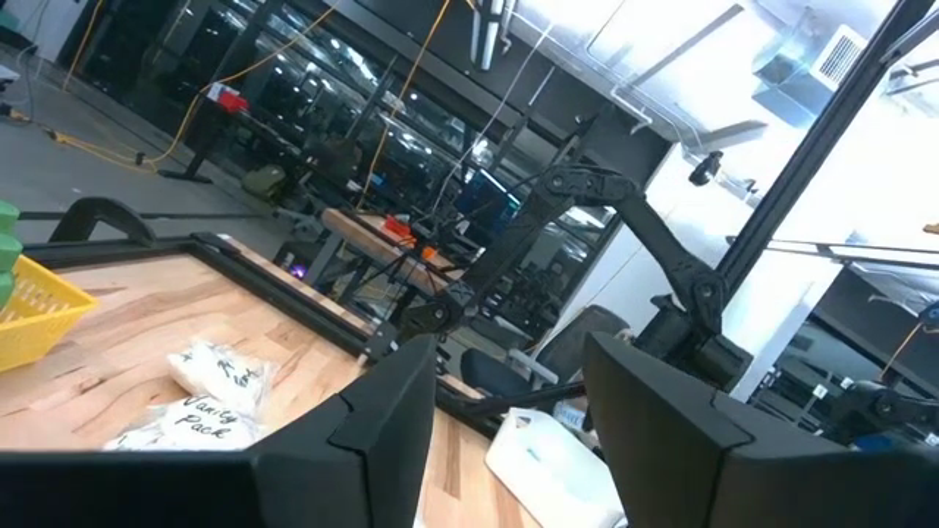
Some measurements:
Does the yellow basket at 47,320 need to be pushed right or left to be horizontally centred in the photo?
right
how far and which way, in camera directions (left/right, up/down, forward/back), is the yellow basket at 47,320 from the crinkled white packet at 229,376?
7.5cm left / 6.2cm up / 10.4cm back
